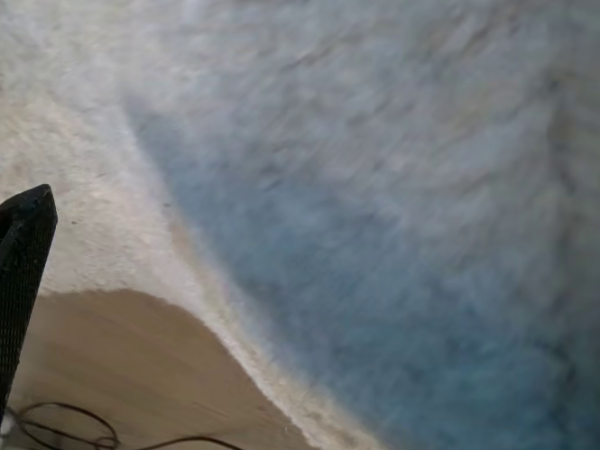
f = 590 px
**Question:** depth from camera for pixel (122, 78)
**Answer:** Roughly 169 mm.

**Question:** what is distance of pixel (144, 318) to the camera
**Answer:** Roughly 425 mm.

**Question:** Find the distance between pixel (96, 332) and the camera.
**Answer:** Roughly 491 mm.

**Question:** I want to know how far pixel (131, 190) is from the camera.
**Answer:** Roughly 223 mm.

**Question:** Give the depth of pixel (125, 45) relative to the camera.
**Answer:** Roughly 158 mm.

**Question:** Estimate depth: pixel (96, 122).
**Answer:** Roughly 192 mm.

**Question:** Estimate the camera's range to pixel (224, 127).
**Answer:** Roughly 166 mm.

